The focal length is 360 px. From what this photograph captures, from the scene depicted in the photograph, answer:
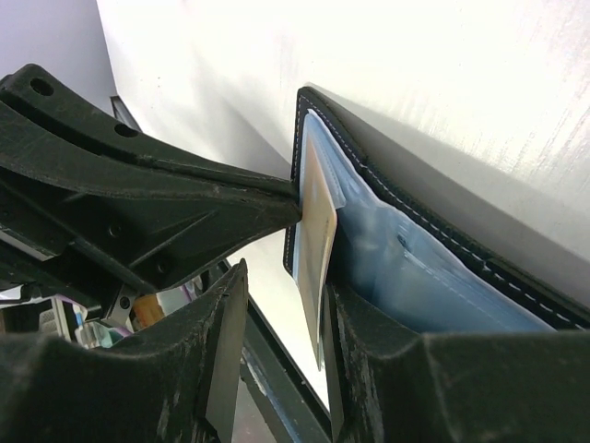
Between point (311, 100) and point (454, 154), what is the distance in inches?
2.37

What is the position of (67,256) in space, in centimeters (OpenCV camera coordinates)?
(-10.1, 1.4, 15.7)

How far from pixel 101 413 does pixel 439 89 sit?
3.91 inches

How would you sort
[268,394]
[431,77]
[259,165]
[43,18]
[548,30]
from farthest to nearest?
[43,18]
[268,394]
[259,165]
[431,77]
[548,30]

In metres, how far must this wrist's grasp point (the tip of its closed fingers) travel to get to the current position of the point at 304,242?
0.020

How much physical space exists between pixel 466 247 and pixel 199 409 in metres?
0.073

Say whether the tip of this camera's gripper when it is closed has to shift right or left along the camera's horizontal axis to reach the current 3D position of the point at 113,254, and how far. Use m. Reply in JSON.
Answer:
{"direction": "left", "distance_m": 0.073}

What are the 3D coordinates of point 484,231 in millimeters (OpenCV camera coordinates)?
(50, 2, 96)

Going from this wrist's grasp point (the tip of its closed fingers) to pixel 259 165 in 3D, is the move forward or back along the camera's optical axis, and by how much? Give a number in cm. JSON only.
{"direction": "forward", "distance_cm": 5.1}

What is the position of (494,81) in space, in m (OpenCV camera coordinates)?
(0.045, -0.033, 0.082)

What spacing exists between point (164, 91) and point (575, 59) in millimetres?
312

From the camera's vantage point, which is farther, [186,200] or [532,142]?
[186,200]

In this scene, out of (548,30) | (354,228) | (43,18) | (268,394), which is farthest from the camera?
(43,18)

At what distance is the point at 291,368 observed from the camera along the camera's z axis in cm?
27.2

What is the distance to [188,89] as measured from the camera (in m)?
0.261

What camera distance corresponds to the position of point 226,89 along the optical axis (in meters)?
0.207

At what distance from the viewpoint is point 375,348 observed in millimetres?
66

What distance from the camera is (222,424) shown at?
9.7 centimetres

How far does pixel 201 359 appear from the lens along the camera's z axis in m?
0.078

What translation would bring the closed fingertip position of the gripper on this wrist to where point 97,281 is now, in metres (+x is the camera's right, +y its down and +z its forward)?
(-0.087, 0.007, 0.017)

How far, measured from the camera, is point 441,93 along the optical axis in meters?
0.095

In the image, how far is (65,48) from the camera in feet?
1.692

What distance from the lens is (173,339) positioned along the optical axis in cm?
7.5

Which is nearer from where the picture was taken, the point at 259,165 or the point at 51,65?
the point at 259,165

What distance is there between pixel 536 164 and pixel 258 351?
0.282 metres

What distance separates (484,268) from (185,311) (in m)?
0.076

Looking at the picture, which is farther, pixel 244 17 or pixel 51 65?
pixel 51 65
